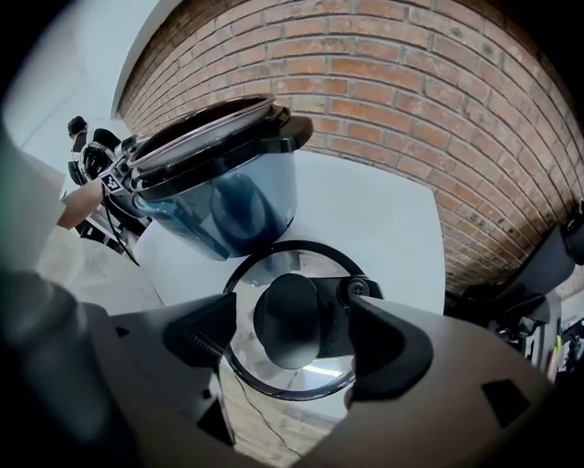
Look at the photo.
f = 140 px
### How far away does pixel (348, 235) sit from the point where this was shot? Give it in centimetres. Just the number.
27.6

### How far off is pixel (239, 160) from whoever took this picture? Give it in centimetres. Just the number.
11.2

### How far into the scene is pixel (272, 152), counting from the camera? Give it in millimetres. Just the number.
116

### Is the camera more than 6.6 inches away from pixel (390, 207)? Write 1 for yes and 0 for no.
1

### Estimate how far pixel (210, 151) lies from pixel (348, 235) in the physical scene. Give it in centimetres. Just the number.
26.9

